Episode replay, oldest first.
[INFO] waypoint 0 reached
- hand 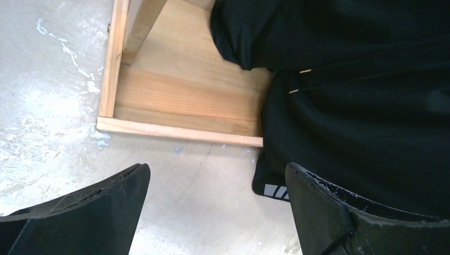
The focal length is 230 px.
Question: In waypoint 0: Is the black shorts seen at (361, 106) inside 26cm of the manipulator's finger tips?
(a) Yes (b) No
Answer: a

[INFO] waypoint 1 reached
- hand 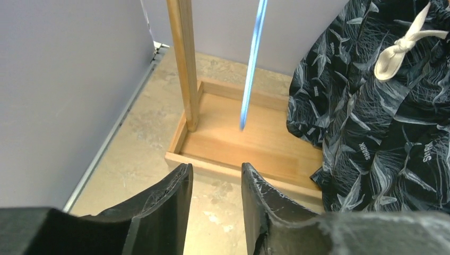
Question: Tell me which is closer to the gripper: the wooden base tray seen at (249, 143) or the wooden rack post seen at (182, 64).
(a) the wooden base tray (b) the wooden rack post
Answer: b

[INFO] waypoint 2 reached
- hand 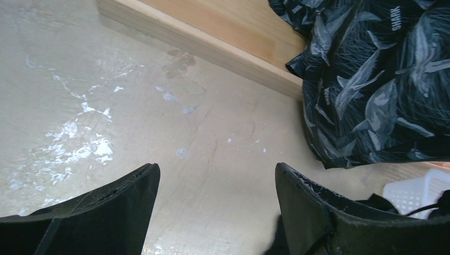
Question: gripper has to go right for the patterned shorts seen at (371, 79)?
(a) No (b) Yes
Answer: b

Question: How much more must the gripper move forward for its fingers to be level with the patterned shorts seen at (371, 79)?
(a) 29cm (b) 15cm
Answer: b

